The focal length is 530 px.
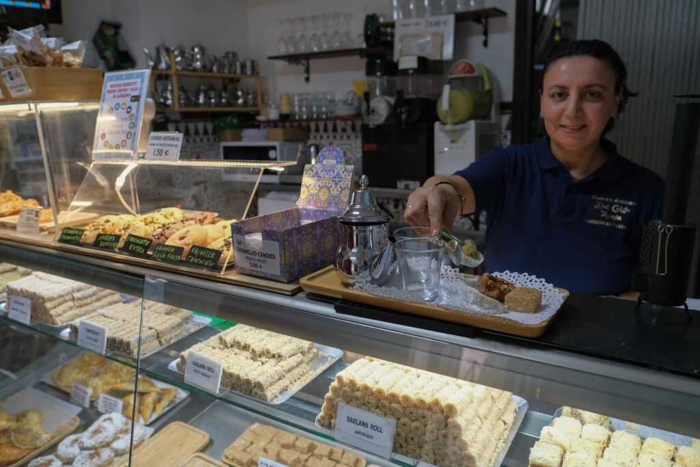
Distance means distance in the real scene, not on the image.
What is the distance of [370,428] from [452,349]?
0.36m

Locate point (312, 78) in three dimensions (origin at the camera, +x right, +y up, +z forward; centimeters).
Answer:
(-41, 169, 580)

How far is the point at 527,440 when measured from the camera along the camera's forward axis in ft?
4.24

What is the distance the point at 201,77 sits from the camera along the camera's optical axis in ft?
18.7

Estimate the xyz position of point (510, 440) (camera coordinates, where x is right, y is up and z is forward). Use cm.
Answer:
(39, -50, 128)

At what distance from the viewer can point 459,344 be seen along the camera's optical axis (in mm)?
1019

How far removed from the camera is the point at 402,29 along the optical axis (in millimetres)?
4531

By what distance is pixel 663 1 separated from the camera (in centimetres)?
299

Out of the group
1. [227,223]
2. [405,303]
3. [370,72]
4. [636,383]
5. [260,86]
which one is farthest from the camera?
[260,86]

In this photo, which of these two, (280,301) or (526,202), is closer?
(280,301)

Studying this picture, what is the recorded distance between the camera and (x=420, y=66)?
4.42 metres

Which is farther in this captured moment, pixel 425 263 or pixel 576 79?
pixel 576 79

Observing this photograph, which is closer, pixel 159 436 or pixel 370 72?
pixel 159 436

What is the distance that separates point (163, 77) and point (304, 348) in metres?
4.47

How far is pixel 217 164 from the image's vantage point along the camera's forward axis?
1816 millimetres

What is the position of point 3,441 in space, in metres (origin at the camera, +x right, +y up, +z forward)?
(-1.41, -0.85, 2.16)

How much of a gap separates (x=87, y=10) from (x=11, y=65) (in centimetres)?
352

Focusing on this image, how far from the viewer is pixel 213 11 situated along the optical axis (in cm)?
583

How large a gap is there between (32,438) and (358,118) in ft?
12.4

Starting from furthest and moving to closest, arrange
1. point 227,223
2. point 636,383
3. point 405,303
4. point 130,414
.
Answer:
point 130,414
point 227,223
point 405,303
point 636,383

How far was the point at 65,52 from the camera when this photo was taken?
2254 millimetres

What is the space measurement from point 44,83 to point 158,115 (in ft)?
10.2

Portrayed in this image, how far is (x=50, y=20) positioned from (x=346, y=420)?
487 centimetres
